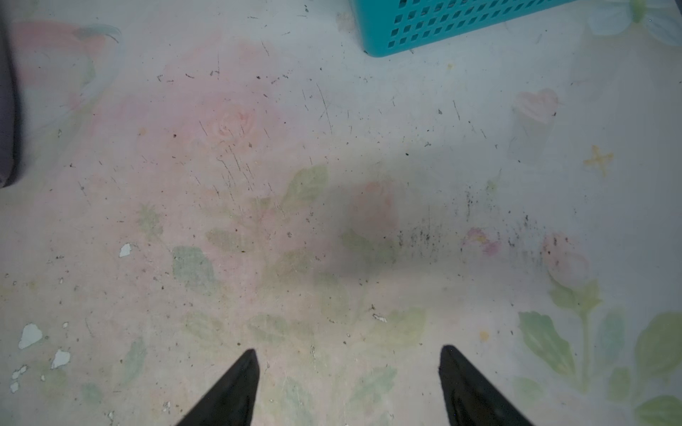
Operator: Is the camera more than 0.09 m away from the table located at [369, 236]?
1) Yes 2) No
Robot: 1
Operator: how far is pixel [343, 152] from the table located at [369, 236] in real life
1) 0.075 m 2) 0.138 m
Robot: 1
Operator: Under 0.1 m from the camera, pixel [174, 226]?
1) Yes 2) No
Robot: 2
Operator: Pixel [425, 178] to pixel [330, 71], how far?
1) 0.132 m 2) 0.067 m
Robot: 1
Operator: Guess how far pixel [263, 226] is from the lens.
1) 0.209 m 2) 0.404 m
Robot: 1
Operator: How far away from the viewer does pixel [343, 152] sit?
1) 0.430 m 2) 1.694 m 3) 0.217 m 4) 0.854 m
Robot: 3
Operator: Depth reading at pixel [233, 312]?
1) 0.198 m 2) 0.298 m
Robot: 1
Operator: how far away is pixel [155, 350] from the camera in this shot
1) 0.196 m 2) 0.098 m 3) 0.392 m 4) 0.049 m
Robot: 1
